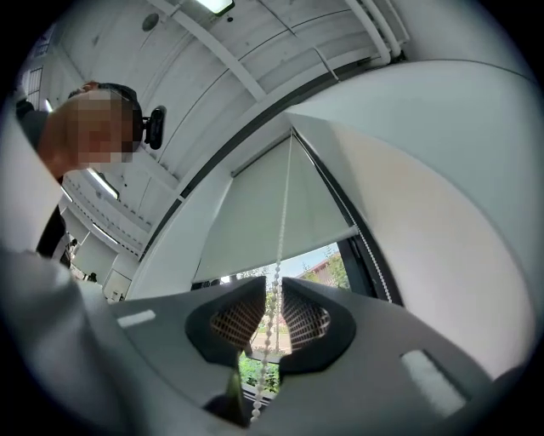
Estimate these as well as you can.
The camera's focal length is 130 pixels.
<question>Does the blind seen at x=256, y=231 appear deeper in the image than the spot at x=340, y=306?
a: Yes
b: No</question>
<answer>a: Yes</answer>
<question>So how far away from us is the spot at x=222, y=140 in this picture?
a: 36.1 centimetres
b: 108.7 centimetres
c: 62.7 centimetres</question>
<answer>b: 108.7 centimetres</answer>
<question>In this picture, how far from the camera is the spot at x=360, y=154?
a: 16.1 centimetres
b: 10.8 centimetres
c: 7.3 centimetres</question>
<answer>b: 10.8 centimetres</answer>
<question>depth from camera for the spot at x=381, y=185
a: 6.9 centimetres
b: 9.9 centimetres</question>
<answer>b: 9.9 centimetres</answer>
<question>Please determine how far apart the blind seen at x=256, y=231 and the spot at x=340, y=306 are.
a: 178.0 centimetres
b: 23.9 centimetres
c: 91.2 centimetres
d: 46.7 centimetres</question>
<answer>d: 46.7 centimetres</answer>
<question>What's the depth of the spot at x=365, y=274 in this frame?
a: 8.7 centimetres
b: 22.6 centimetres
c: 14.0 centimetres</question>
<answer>b: 22.6 centimetres</answer>
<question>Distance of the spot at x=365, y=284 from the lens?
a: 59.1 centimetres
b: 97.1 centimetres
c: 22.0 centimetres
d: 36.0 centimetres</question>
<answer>c: 22.0 centimetres</answer>
